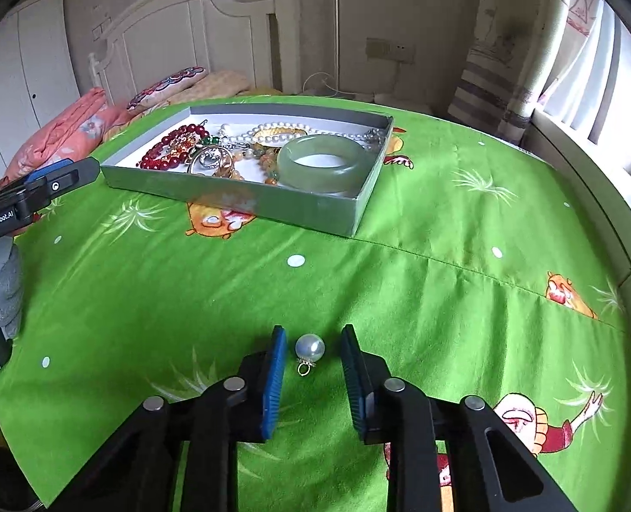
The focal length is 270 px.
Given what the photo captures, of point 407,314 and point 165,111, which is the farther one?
point 165,111

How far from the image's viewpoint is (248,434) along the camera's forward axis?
62 millimetres

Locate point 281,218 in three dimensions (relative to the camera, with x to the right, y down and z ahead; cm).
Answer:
(-2.3, -2.6, 18.0)

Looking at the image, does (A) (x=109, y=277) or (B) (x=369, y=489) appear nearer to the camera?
(B) (x=369, y=489)

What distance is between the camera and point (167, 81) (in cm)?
76.2

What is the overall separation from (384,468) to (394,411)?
0.167 ft

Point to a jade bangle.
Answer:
[326, 163]

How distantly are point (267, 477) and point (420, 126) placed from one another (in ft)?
1.316

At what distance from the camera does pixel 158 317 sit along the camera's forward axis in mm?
138

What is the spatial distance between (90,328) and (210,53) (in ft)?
4.271

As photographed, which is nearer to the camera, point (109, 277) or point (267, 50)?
point (109, 277)

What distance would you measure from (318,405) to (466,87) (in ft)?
2.678

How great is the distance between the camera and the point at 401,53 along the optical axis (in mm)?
753

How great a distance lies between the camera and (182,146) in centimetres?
26.6

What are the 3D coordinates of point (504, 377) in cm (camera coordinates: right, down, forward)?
(10.5, 6.5, 10.8)

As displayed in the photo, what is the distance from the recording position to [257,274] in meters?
0.158

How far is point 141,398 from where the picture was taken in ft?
0.342

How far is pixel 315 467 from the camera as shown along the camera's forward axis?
0.289 ft
